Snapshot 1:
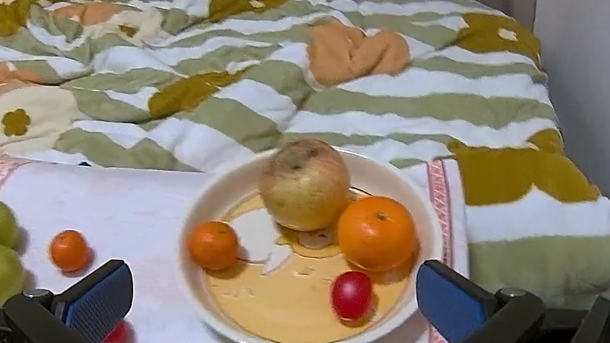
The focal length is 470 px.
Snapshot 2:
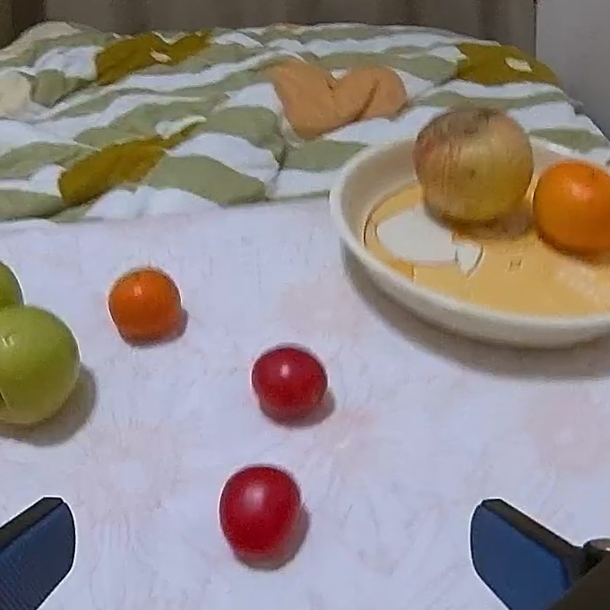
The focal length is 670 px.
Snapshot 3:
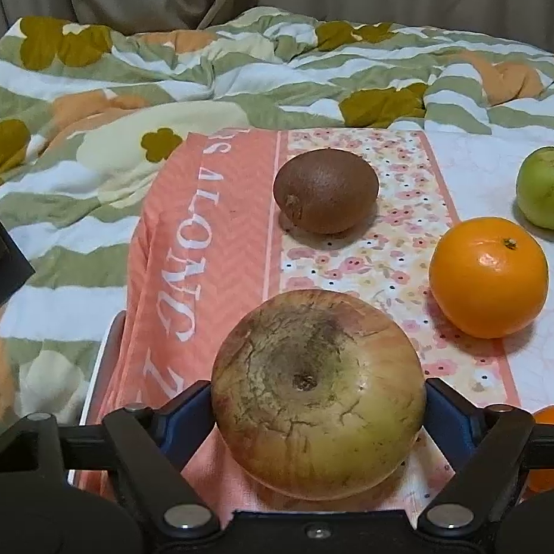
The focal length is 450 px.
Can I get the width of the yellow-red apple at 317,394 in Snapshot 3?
65 millimetres.
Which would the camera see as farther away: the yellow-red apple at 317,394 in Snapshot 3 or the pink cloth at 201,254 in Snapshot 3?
The pink cloth.
